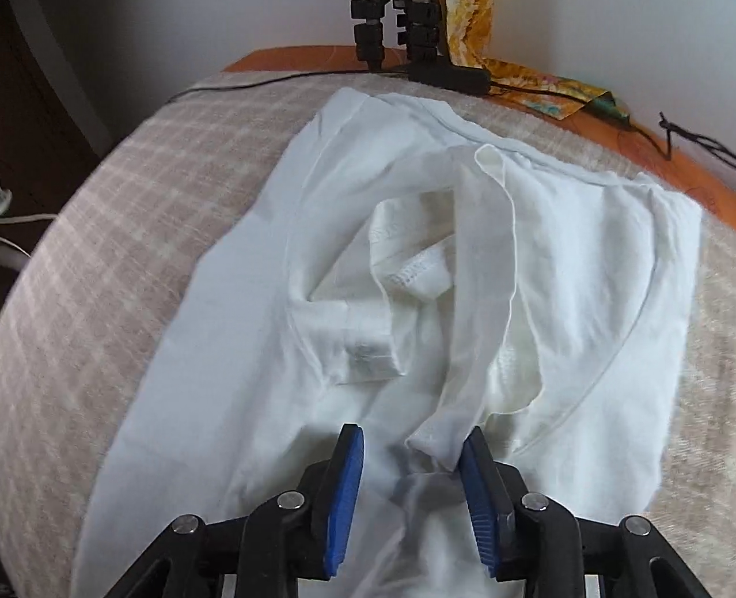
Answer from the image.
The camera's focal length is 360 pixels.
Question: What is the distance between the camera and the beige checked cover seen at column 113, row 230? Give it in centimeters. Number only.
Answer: 22.9

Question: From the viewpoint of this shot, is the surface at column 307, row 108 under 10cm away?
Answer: No

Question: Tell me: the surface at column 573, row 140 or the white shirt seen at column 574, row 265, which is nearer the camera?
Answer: white shirt seen at column 574, row 265

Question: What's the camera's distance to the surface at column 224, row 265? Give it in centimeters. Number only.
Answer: 16.3

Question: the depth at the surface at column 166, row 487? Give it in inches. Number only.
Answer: 4.8

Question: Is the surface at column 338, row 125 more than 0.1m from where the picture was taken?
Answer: Yes

